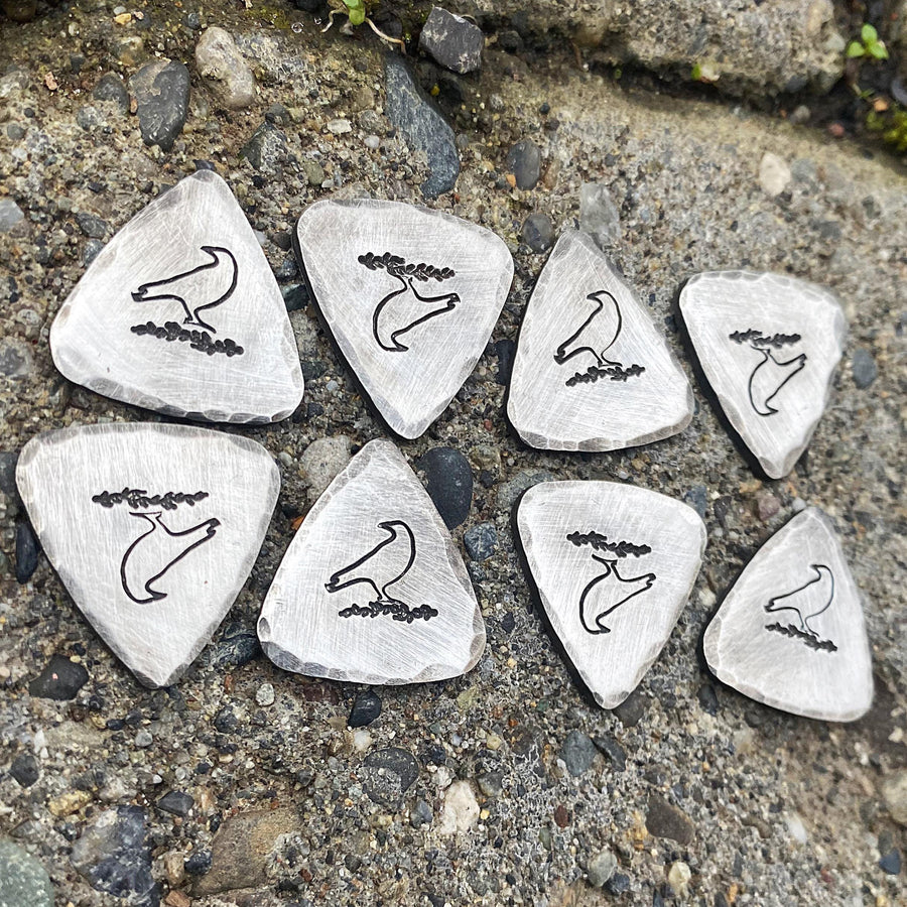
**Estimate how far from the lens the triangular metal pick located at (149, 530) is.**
About 14 centimetres.

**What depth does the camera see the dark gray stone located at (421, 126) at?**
About 16 centimetres.

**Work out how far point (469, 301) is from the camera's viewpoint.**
About 15 centimetres.

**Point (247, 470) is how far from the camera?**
About 14 centimetres.

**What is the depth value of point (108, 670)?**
About 14 centimetres.

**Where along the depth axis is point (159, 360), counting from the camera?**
About 14 centimetres.

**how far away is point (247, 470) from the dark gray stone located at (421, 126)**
About 5 centimetres.

